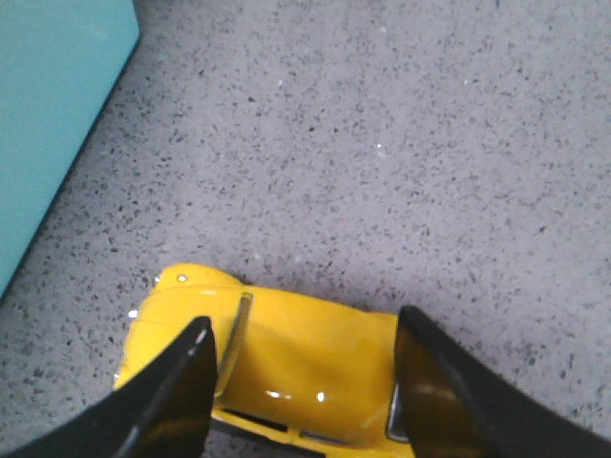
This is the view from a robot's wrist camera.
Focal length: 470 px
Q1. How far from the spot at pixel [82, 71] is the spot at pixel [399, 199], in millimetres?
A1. 132 mm

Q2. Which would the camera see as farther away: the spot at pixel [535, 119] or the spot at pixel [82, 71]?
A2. the spot at pixel [535, 119]

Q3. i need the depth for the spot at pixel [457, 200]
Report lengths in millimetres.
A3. 191 mm

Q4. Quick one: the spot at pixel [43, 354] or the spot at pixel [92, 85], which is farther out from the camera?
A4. the spot at pixel [92, 85]

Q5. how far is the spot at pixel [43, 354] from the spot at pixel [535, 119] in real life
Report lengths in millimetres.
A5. 216 mm

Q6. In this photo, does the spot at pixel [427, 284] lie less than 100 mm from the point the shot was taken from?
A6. no

